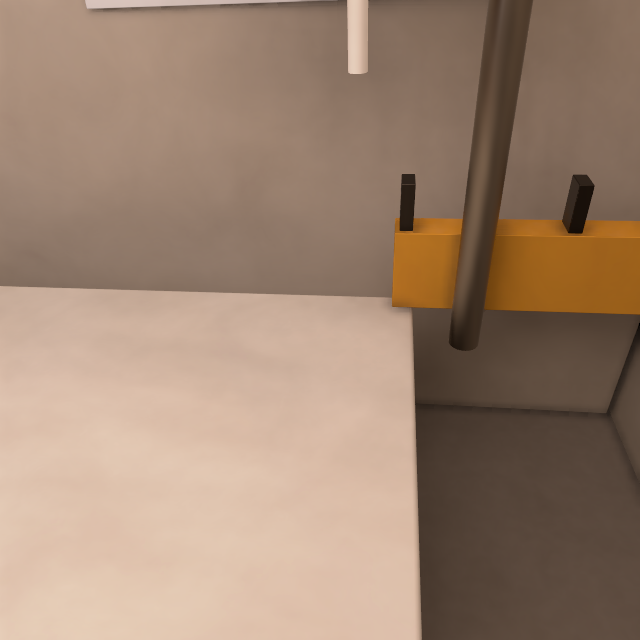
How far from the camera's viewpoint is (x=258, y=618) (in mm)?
761

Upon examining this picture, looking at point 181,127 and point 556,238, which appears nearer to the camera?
point 556,238

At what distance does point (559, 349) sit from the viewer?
188.8 cm

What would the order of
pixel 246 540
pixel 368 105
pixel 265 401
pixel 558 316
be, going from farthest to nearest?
pixel 558 316 → pixel 368 105 → pixel 265 401 → pixel 246 540

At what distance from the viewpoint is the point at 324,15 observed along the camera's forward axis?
4.526 feet

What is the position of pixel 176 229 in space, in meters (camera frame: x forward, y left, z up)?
(1.788, 0.462, 0.291)

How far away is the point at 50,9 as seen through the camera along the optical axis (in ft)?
4.743

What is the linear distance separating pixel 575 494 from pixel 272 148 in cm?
142.0

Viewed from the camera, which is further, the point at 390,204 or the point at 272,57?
the point at 390,204

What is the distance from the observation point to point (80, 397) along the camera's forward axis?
113.6cm

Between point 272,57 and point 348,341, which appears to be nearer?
point 348,341

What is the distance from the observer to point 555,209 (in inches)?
63.07

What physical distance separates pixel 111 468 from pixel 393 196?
107.8cm

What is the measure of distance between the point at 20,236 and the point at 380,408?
57.31 inches

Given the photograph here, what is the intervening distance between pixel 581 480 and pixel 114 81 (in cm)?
186.3

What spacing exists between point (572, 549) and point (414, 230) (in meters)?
1.076

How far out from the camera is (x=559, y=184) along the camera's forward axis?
1.558 m

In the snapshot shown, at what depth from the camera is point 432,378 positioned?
203.0 cm

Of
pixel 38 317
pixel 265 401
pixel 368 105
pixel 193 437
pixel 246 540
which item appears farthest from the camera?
pixel 368 105

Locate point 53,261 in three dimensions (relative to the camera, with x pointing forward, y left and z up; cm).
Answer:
(192.0, 92.1, 20.2)

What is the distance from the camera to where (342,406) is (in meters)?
1.083

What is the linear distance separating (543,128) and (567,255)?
453 millimetres

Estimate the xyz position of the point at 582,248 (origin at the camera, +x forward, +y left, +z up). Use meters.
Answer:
(1.202, -0.568, 0.155)
